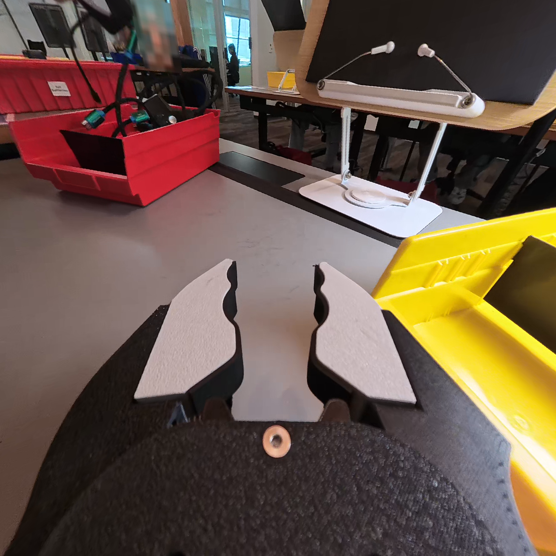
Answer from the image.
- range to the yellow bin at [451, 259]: 0.181 metres.
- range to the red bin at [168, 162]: 0.405 metres.
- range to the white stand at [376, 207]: 0.404 metres.
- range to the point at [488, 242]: 0.186 metres.
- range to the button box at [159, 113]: 0.465 metres.
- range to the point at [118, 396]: 0.061 metres.
